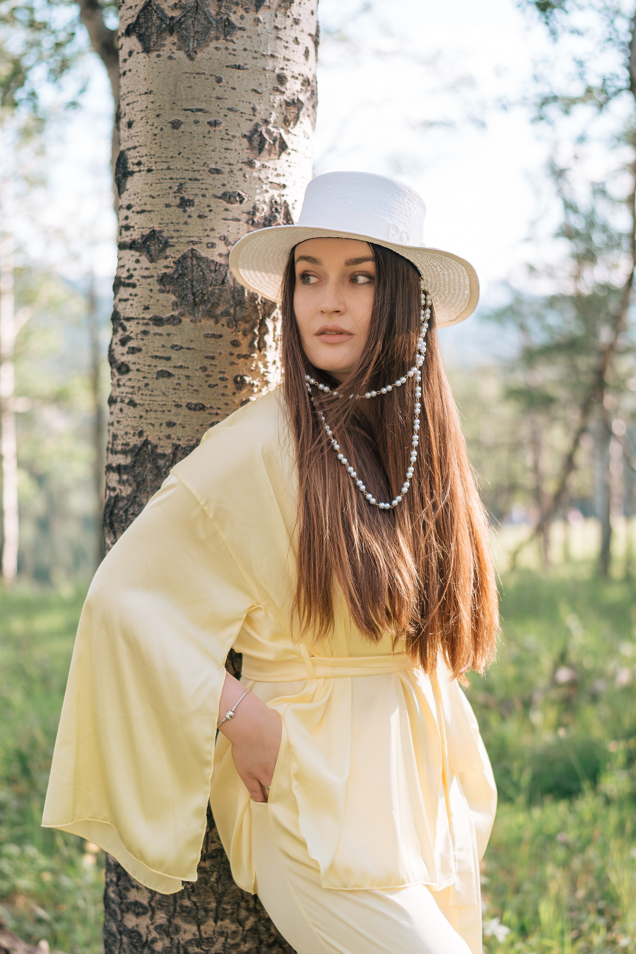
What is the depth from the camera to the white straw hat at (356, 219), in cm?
125.5
